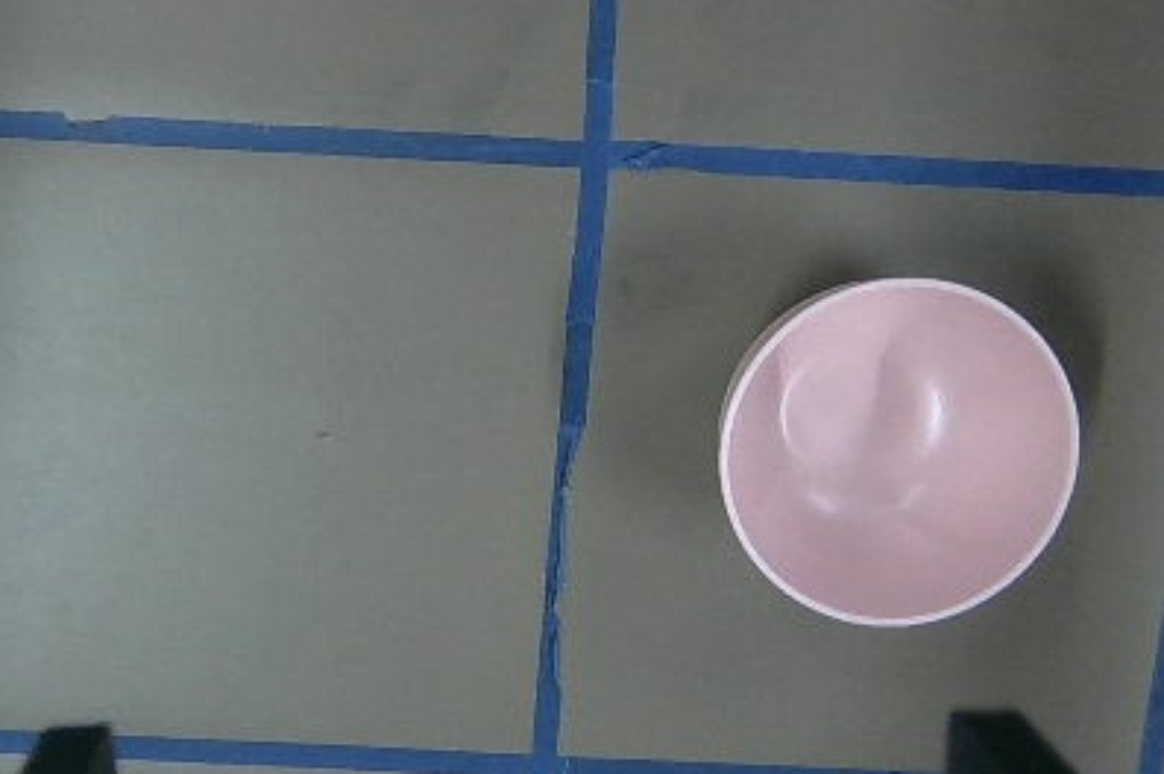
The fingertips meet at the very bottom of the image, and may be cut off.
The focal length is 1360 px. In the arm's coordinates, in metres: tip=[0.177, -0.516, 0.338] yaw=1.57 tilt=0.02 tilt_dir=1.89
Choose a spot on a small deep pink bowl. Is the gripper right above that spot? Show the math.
Small deep pink bowl: pixel (901, 429)
Where the gripper would land: (449, 328)
Gap right in the picture ≈ 0.163 m
Gap up in the picture ≈ -0.040 m
Picture right, in the arm's axes = (cos(yaw), sin(yaw)) = (cos(1.57), sin(1.57)) = (0.001, 1.000)
Picture up, in the arm's axes = (-sin(yaw), cos(yaw)) = (-1.000, 0.001)
Move = gap right · picture right + gap up · picture up = 0.163 · (0.001, 1.000) + (-0.040) · (-1.000, 0.001) = (0.040, 0.163) m
Target = tip + move = (0.177, -0.516) + (0.040, 0.163) = (0.217, -0.353) m
Distance to move = √(0.040² + 0.163²) = 0.168 m
Lined up (within 0.02 m)? 0.168 ≥ 0.02, so no
